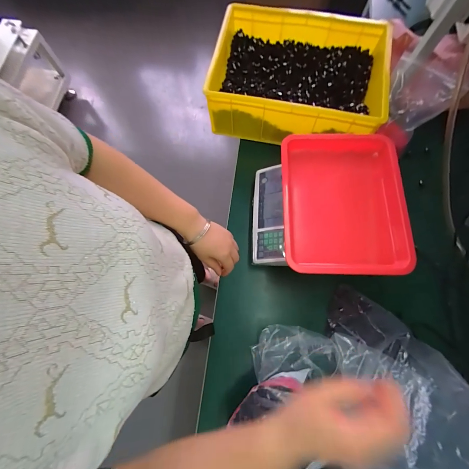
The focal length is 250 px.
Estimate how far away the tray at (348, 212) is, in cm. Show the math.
Edges: (346, 133), (346, 275)
Physical size: about 33.5 cm
Size in pixels = 275 - 133 = 142 px
Depth = focal length * physical size / size in pixels = 250 * 33.5 / 142 = 59.0 cm
